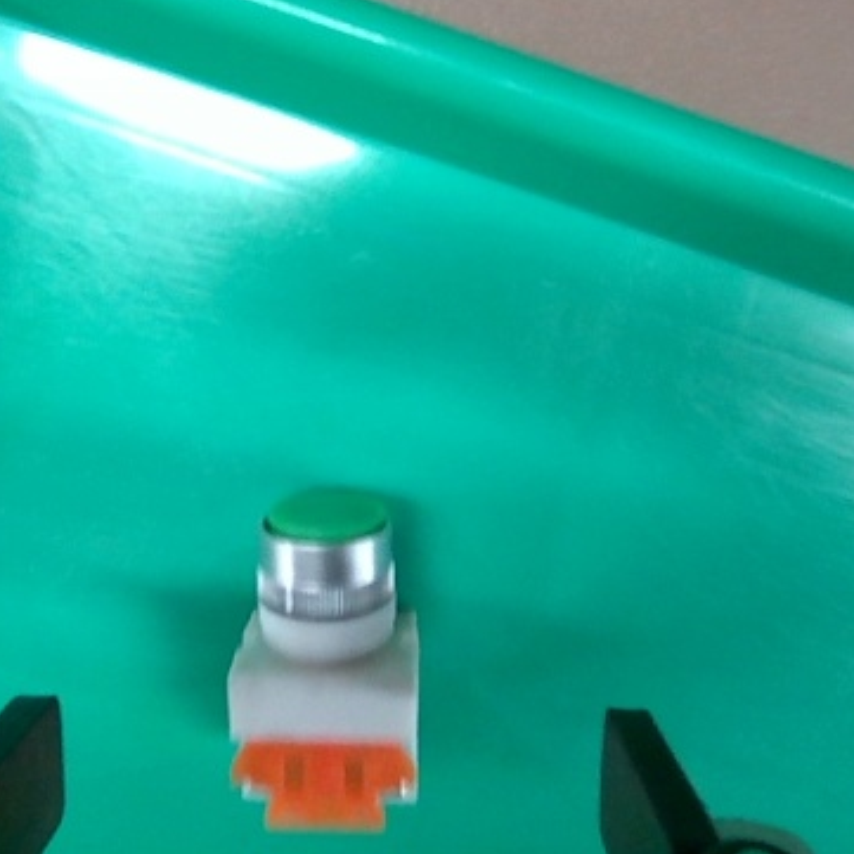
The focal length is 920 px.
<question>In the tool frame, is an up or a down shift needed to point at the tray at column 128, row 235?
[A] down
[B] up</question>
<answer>[B]</answer>
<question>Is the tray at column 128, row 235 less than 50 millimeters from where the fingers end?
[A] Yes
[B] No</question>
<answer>[B]</answer>
